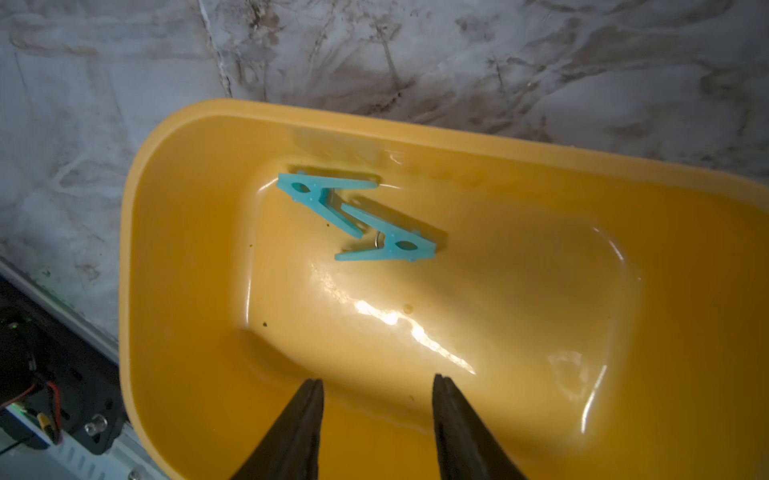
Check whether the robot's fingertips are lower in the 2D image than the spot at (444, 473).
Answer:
no
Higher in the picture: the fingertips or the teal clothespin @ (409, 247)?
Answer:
the teal clothespin @ (409, 247)
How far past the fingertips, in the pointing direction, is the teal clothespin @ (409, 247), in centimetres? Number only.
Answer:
6.8
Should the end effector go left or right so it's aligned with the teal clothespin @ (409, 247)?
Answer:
right
